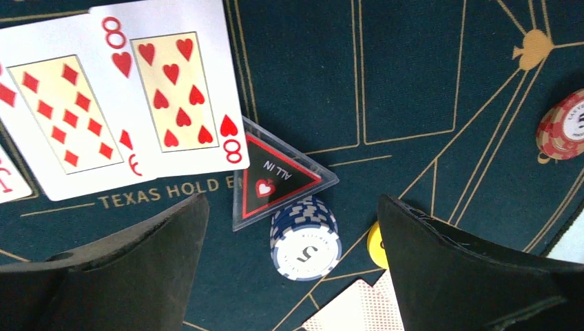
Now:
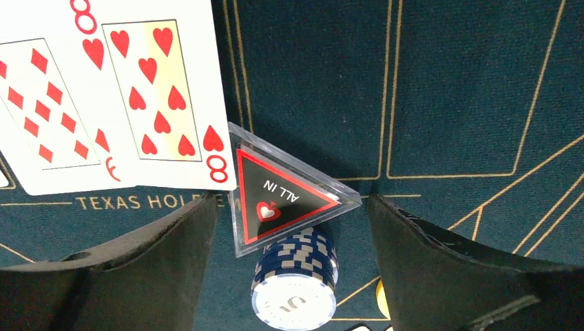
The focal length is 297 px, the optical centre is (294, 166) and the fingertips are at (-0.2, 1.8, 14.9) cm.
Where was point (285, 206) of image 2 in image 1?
[279, 183]
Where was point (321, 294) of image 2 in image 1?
[329, 240]
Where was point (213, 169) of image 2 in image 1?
[229, 152]
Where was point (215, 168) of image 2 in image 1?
[230, 151]
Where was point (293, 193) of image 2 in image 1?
[287, 172]
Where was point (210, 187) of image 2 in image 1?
[225, 168]
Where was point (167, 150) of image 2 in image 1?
[188, 141]
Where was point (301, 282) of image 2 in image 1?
[313, 232]
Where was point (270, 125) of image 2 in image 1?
[271, 112]
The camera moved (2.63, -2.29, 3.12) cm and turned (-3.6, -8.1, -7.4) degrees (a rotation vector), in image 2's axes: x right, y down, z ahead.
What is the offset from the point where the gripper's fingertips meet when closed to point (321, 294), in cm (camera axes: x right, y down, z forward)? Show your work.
Match in image 1: (329, 240)
Lens distortion: small
With the camera's turn undone = (329, 240) rotated by (3.6, 8.1, 7.4) degrees = (363, 229)
Parallax in y = 229 − 294 = -65 px
Pixels from centre = 229 − 166 = 63 px
Depth = (focal length × move down − pixels from centre × move ahead) / parallax = (297 × (-2.29) − 63 × 3.12) / (-65) = (-680.13 − 196.56) / (-65) = -876.69 / (-65) = 13.5 cm
Right of the camera = (x − centre x) × depth / focal length = (321 − 294) × 13.5 / 297 = 1.2 cm
Down from the camera = (y − centre y) × depth / focal length = (294 − 166) × 13.5 / 297 = 5.8 cm
From the fingertips = (right, down, depth) − fingertips = (1.2, 5.8, 13.5) − (-0.2, 1.8, 14.9) = (1.4, 4.0, -1.4) cm
Would the fingertips close on that exact spot? maybe
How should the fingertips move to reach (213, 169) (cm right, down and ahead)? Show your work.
Match in image 1: (229, 152)
Lens distortion: small
With the camera's turn undone = (229, 152) rotated by (3.6, 8.1, 7.4) degrees = (275, 128)
Parallax in x = 275 − 213 = 62 px
Pixels from centre = 275 − 294 = -19 px
Depth = (focal length × move right − pixels from centre × move ahead) / parallax = (297 × 2.63 − (-19) × 3.12) / 62 = (781.11 − (-59.28)) / 62 = 840.39 / 62 = 13.6 cm
Right of the camera = (x − centre x) × depth / focal length = (213 − 294) × 13.6 / 297 = -3.7 cm
Down from the camera = (y − centre y) × depth / focal length = (169 − 166) × 13.6 / 297 = 0.1 cm
From the fingertips = (right, down, depth) − fingertips = (-3.7, 0.1, 13.6) − (-0.2, 1.8, 14.9) = (-3.5, -1.7, -1.3) cm
Would the fingertips close on that exact spot? no
